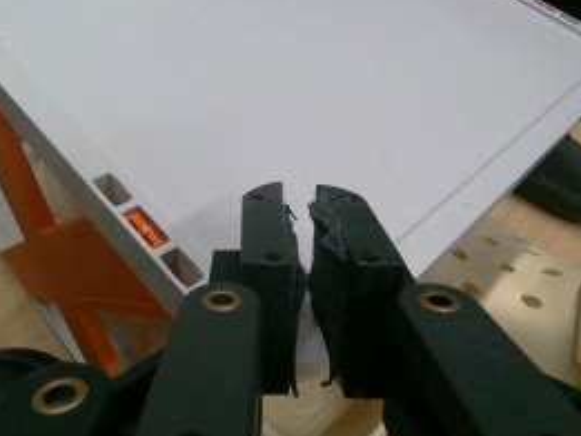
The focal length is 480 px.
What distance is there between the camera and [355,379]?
8.3 cm

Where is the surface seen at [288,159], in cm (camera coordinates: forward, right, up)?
(13.5, -0.1, 1.6)

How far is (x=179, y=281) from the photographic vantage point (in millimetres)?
93

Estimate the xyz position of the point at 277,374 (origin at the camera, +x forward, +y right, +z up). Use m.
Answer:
(0.079, -0.002, -0.026)

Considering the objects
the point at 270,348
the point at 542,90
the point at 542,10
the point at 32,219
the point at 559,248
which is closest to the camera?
the point at 270,348

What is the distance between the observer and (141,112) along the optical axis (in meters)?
0.137

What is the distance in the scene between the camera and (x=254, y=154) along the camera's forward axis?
0.132 m

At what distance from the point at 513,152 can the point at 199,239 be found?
0.114 metres

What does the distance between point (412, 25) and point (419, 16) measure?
0.011 metres

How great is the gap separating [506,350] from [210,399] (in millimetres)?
39

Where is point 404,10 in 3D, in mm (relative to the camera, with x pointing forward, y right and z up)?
(214, 49, 90)

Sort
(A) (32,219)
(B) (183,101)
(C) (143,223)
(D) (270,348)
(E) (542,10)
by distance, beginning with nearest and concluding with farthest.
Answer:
(D) (270,348) → (C) (143,223) → (B) (183,101) → (A) (32,219) → (E) (542,10)

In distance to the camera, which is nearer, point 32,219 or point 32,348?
point 32,219

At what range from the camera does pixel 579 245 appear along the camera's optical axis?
15.99 inches

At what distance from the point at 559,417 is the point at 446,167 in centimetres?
10.5

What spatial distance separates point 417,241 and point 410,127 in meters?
0.060

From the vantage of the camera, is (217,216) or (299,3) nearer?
(217,216)

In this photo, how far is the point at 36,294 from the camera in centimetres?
24.4

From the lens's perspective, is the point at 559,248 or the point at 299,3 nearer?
the point at 299,3

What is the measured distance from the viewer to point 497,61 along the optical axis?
202 mm

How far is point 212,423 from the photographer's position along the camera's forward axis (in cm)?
5.1

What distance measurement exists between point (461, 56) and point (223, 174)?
0.128 meters

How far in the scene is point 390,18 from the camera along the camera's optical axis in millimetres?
207
